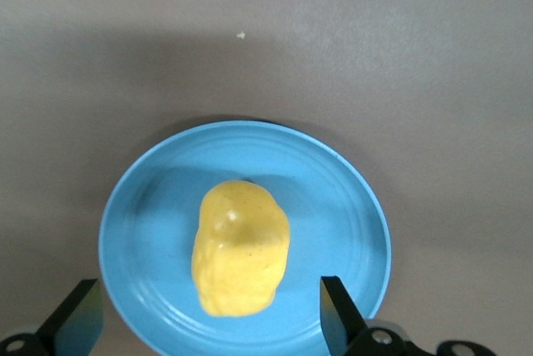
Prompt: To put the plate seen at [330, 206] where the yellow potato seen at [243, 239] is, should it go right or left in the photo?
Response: left

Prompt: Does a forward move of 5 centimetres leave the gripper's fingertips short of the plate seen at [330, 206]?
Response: Yes.

